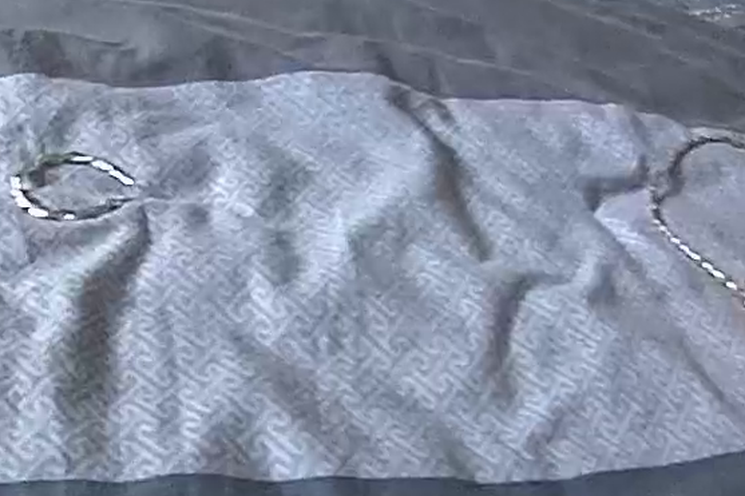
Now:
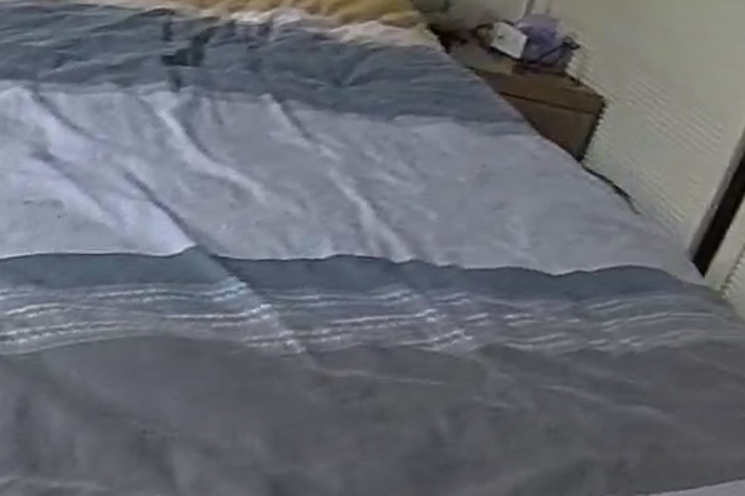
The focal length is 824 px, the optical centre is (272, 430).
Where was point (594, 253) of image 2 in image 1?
out of view
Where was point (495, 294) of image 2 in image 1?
out of view
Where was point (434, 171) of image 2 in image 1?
out of view
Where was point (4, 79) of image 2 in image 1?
out of view
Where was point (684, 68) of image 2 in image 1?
out of view
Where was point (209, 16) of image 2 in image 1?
out of view
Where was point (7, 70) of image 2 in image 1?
out of view
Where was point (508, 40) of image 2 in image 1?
out of view
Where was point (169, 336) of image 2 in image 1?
out of view
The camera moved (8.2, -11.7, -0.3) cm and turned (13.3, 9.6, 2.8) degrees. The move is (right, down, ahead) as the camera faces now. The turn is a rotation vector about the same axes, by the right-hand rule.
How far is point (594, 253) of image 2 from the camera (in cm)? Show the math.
Match in image 1: out of view, so can't triangulate
Estimated depth ~ 71.9 cm
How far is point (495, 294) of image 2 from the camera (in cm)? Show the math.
Match in image 1: out of view, so can't triangulate
Estimated depth ~ 61.4 cm
